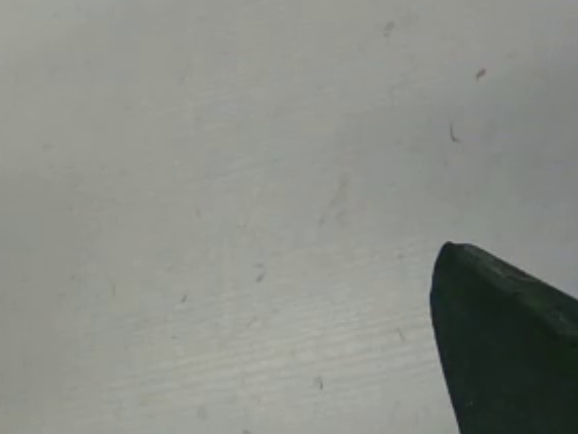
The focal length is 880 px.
[INFO] point (67, 78) rearward offset from point (402, 378): 3 inches.
[INFO] camera range to point (207, 372): 15 inches.
[INFO] greater camera distance (point (538, 398), point (230, 276)): Point (230, 276).
[INFO] point (550, 3) distance from lens: 15 inches.
[INFO] viewer distance to point (74, 301): 16 inches.
[INFO] line length point (402, 378) to point (550, 3): 7 inches.
[INFO] point (230, 276)–point (538, 398) distance: 11 inches.
